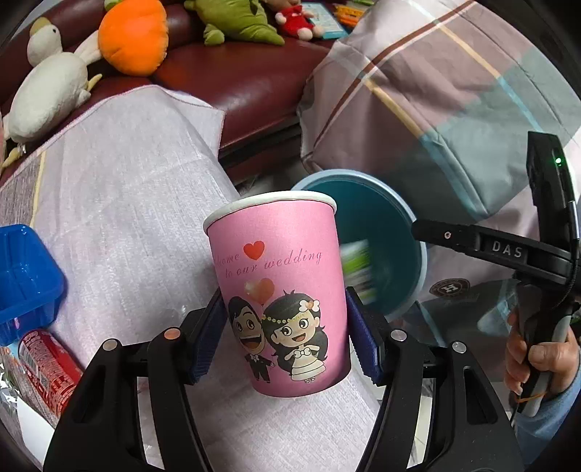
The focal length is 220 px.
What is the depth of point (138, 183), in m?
0.199
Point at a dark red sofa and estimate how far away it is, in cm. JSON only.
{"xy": [236, 84], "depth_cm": 43.0}
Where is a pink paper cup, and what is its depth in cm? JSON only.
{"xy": [278, 291], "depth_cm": 8.3}
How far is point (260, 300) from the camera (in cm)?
8.4
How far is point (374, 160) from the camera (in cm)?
35.4
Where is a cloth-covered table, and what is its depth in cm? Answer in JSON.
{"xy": [127, 203], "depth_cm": 18.7}
